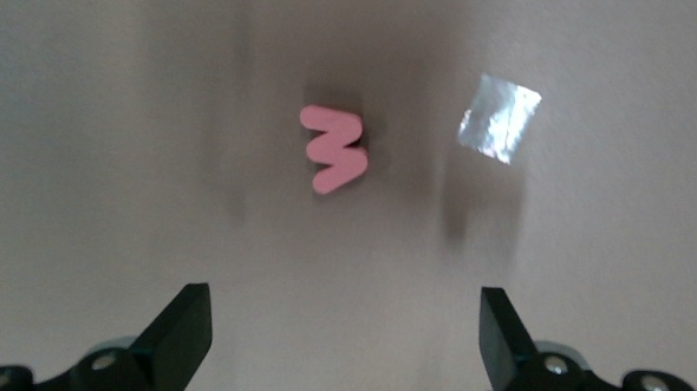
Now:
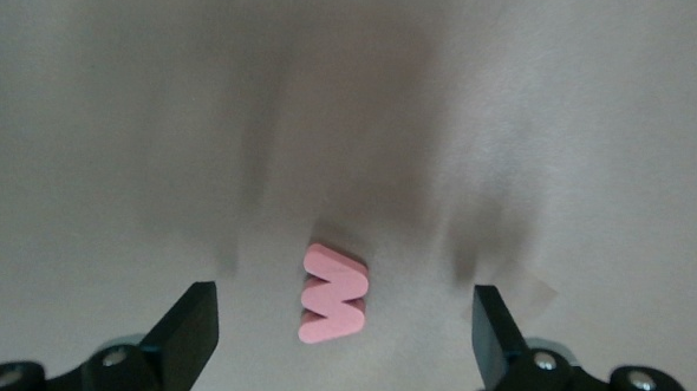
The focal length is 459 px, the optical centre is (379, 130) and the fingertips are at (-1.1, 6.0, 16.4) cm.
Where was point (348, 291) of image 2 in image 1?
[345, 136]
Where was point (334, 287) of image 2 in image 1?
[333, 135]
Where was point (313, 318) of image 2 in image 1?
[321, 168]
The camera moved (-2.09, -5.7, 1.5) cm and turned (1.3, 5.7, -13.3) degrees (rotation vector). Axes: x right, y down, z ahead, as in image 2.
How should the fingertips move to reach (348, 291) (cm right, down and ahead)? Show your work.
In image 1: (345, 136)
Lens distortion: small
Without the rotation = (345, 136) rotated by (-1.3, -5.7, 13.3) degrees = (297, 133)
Shift in y = 133 - 291 = -158 px
Pixels from centre = 133 - 130 = 3 px
Depth = (focal length * move down - pixels from centre * move ahead) / shift = (459 * (-5.7) - 3 * 1.5) / (-158) = (-2616.3 - 4.5) / (-158) = -2620.8 / (-158) = 16.6 cm
Right of the camera = (x - centre x) * depth / focal length = (348 - 379) * 16.6 / 459 = -1.1 cm
Down from the camera = (y - centre y) * depth / focal length = (291 - 130) * 16.6 / 459 = 5.8 cm
From the fingertips = (right, down, depth) - fingertips = (-1.1, 5.8, 16.6) - (-1.1, 6.0, 16.4) = (0.0, -0.2, 0.2) cm
Between the fingers? yes
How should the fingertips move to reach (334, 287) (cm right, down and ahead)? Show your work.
In image 1: (333, 135)
Lens distortion: small
Without the rotation = (333, 135) rotated by (-1.3, -5.7, 13.3) degrees = (286, 129)
Shift in y = 129 - 287 = -158 px
Pixels from centre = 129 - 130 = -1 px
Depth = (focal length * move down - pixels from centre * move ahead) / shift = (459 * (-5.7) - (-1) * 1.5) / (-158) = (-2616.3 - (-1.5)) / (-158) = -2614.8 / (-158) = 16.5 cm
Right of the camera = (x - centre x) * depth / focal length = (334 - 379) * 16.5 / 459 = -1.6 cm
Down from the camera = (y - centre y) * depth / focal length = (287 - 130) * 16.5 / 459 = 5.6 cm
From the fingertips = (right, down, depth) - fingertips = (-1.6, 5.6, 16.5) - (-1.1, 6.0, 16.4) = (-0.5, -0.4, 0.1) cm
Between the fingers? yes
